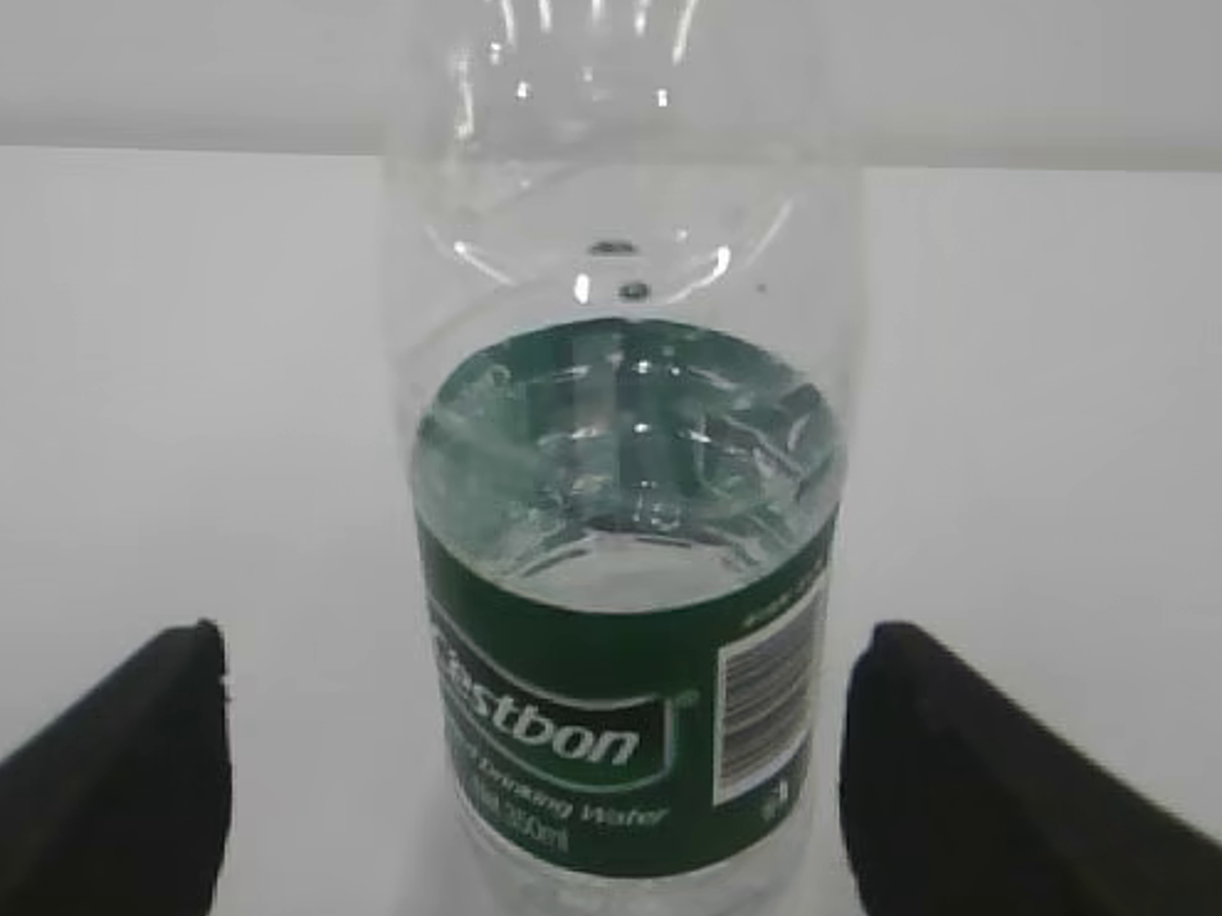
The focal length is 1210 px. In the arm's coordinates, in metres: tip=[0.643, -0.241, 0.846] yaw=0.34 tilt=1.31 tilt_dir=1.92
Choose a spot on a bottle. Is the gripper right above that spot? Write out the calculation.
Bottle: pixel (620, 608)
Where the gripper would land: below the image
Offset right in the image ≈ 0.010 m
Offset up in the image ≈ 0.018 m
Image right, in the arm's axes = (cos(yaw), sin(yaw)) = (cos(0.34), sin(0.34)) = (0.943, 0.333)
Image up, in the arm's axes = (-sin(yaw), cos(yaw)) = (-0.333, 0.943)
Move = offset right · image right + offset up · image up = 0.010 · (0.943, 0.333) + 0.018 · (-0.333, 0.943) = (0.003, 0.020) m
Target = tip + move = (0.643, -0.241) + (0.003, 0.020) = (0.646, -0.221) m
Length of the move = √(0.003² + 0.020²) = 0.02022 m
Lined up (within 0.02 m)? 0.02022 ≥ 0.02, so no
